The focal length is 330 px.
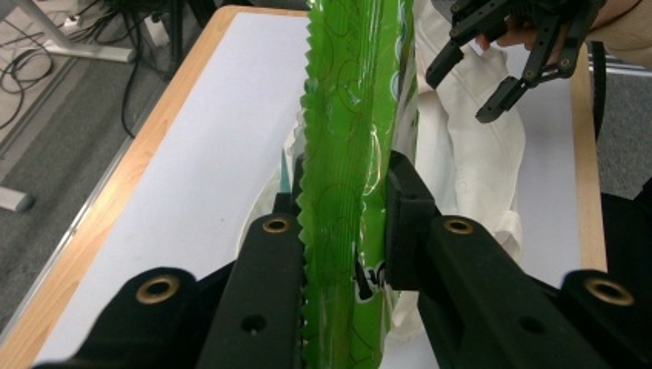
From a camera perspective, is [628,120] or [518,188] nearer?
[518,188]

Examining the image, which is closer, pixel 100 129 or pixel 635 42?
pixel 635 42

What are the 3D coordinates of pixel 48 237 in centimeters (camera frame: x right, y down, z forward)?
(-95.5, 18.2, 113.9)

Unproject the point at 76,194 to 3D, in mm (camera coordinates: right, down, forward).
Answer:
(-914, 36, 1211)

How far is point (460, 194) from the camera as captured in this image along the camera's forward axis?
0.331 metres

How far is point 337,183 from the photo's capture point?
3.27 inches

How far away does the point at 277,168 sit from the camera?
0.409m

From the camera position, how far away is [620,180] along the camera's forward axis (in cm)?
100.2

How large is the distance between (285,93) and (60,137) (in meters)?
1.357

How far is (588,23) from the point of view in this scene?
236mm

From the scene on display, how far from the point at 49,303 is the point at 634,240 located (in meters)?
0.702

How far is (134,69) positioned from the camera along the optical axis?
149.5 cm

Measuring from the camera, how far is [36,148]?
133.8cm

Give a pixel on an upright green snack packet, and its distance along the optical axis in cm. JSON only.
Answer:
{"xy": [354, 139], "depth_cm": 8.4}

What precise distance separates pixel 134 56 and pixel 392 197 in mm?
1803

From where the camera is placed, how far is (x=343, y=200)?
8.4 cm

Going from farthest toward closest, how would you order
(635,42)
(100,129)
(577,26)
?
1. (100,129)
2. (635,42)
3. (577,26)

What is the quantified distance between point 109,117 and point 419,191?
1.607 metres
